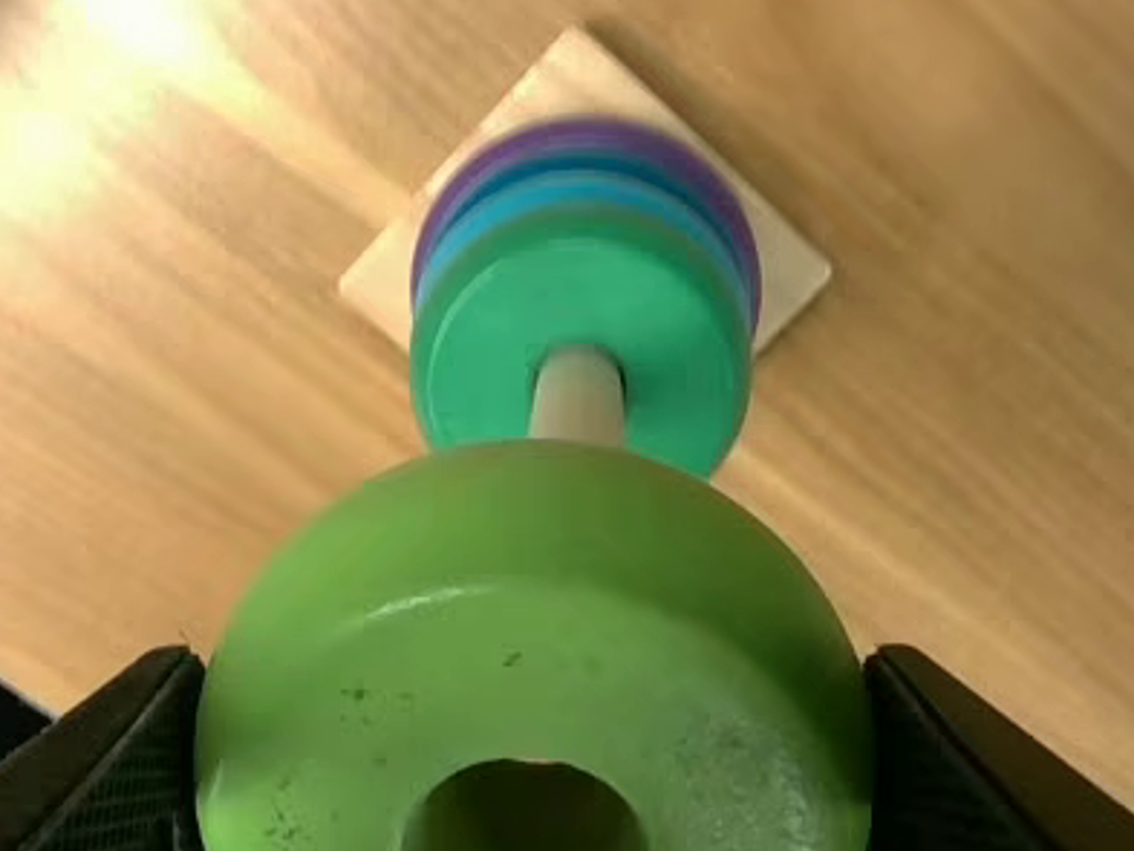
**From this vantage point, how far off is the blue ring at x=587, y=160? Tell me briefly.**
The camera is 216 mm from the blue ring at x=587, y=160.

